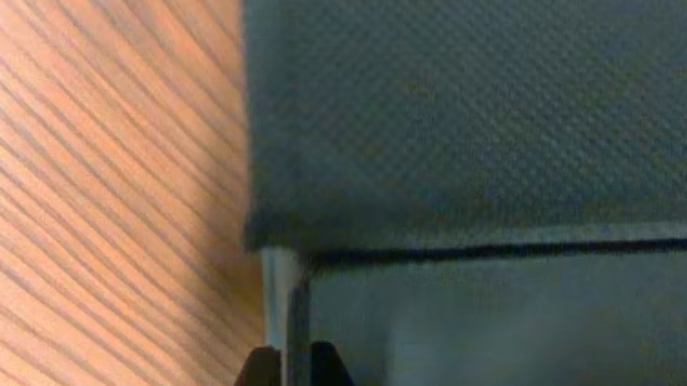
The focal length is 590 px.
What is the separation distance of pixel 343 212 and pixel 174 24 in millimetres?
56

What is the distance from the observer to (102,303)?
0.415ft

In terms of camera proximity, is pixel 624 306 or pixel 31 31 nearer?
pixel 31 31

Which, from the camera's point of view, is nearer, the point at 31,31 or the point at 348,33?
the point at 31,31

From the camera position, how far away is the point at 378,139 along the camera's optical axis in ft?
0.45

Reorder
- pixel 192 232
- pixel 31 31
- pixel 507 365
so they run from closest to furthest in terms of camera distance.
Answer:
pixel 31 31 < pixel 192 232 < pixel 507 365

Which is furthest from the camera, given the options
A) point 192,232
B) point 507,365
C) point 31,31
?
point 507,365

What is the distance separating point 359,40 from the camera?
0.13 metres

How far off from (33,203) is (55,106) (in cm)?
2.0

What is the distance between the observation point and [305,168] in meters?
0.14

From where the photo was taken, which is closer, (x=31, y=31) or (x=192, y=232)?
(x=31, y=31)

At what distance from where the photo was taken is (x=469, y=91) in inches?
5.58

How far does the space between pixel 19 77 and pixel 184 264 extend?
53 millimetres

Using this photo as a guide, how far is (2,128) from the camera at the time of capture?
10.8cm

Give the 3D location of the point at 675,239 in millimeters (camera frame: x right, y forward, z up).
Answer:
(84, 159, -12)

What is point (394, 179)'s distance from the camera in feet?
0.46

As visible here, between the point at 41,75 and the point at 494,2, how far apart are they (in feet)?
0.33

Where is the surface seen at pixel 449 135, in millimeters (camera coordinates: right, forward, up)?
(24, 142, 14)

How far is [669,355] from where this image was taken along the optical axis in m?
0.17

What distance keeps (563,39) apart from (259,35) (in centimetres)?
7.3

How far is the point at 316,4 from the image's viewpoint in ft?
0.42

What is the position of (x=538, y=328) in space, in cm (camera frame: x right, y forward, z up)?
(4.8, 15.5, -3.4)
